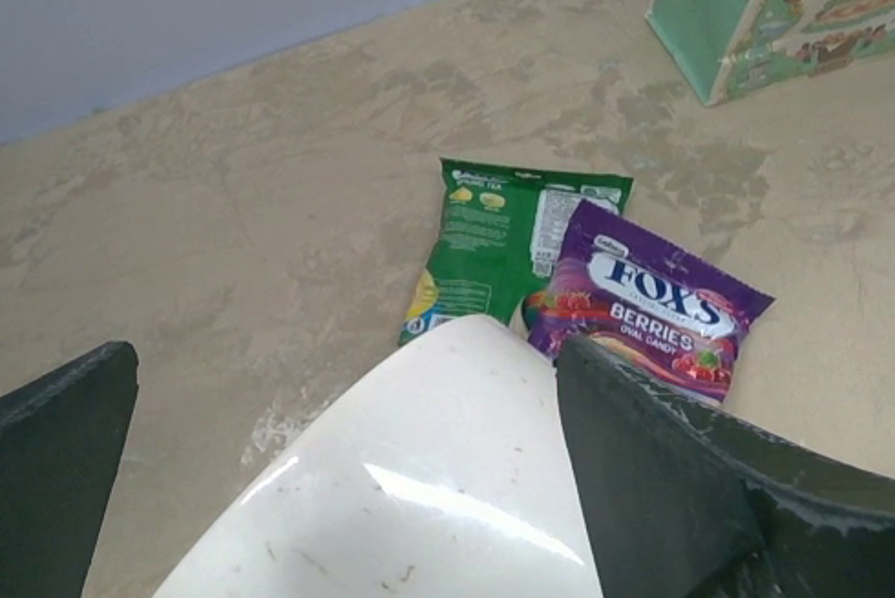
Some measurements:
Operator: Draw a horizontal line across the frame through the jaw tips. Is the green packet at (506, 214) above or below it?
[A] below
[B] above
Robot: B
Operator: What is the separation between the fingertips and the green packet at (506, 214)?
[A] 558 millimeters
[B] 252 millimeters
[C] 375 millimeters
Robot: C
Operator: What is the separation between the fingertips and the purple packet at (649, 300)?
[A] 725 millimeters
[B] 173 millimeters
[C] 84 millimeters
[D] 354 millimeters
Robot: D
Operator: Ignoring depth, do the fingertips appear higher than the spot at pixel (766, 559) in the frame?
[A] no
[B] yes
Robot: B
